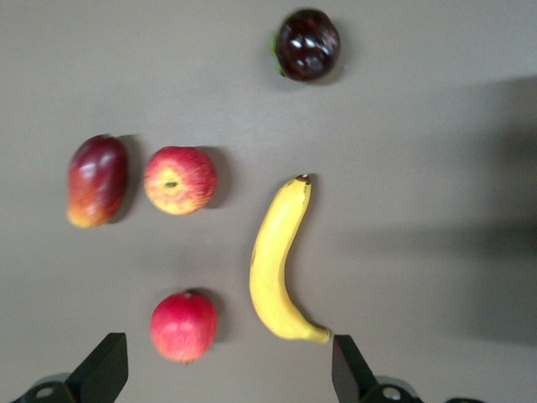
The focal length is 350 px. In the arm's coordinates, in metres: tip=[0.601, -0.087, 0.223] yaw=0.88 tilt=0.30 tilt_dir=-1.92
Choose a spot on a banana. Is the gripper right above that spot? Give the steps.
Banana: at (277, 313)
Going straight down, the gripper lands at: (303, 236)
Gap right in the picture ≈ -0.023 m
Gap up in the picture ≈ -0.081 m
Picture right, in the arm's axes = (cos(yaw), sin(yaw)) = (cos(0.88), sin(0.88)) = (0.637, 0.771)
Picture up, in the arm's axes = (-sin(yaw), cos(yaw)) = (-0.771, 0.637)
Move = gap right × picture right + gap up × picture up = -0.023 × (0.637, 0.771) + (-0.081) × (-0.771, 0.637) = (0.048, -0.069) m
Goal = tip + move = (0.601, -0.087) + (0.048, -0.069) = (0.649, -0.156) m
Length of the move = √(0.048² + (-0.069)²) = 0.084 m
Lined up (within 0.02 m)? 0.084 ≥ 0.02, so no
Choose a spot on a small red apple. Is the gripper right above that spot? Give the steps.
Small red apple: at (179, 173)
Going straight down, the gripper lands at: (303, 236)
Gap right in the picture ≈ -0.114 m
Gap up in the picture ≈ 0.073 m
Picture right, in the arm's axes = (cos(yaw), sin(yaw)) = (cos(0.88), sin(0.88)) = (0.637, 0.771)
Picture up, in the arm's axes = (-sin(yaw), cos(yaw)) = (-0.771, 0.637)
Move = gap right × picture right + gap up × picture up = -0.114 × (0.637, 0.771) + 0.073 × (-0.771, 0.637) = (-0.129, -0.041) m
Goal = tip + move = (0.601, -0.087) + (-0.129, -0.041) = (0.472, -0.128) m
Length of the move = √((-0.129)² + (-0.041)²) = 0.135 m
Lined up (within 0.02 m)? 0.135 ≥ 0.02, so no
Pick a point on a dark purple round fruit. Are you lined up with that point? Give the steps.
Dark purple round fruit: at (307, 44)
Going straight down, the gripper lands at: (303, 236)
Gap right in the picture ≈ 0.011 m
Gap up in the picture ≈ 0.183 m
Picture right, in the arm's axes = (cos(yaw), sin(yaw)) = (cos(0.88), sin(0.88)) = (0.637, 0.771)
Picture up, in the arm's axes = (-sin(yaw), cos(yaw)) = (-0.771, 0.637)
Move = gap right × picture right + gap up × picture up = 0.011 × (0.637, 0.771) + 0.183 × (-0.771, 0.637) = (-0.134, 0.125) m
Goal = tip + move = (0.601, -0.087) + (-0.134, 0.125) = (0.467, 0.038) m
Length of the move = √((-0.134)² + 0.125²) = 0.183 m
Lined up (within 0.02 m)? 0.183 ≥ 0.02, so no
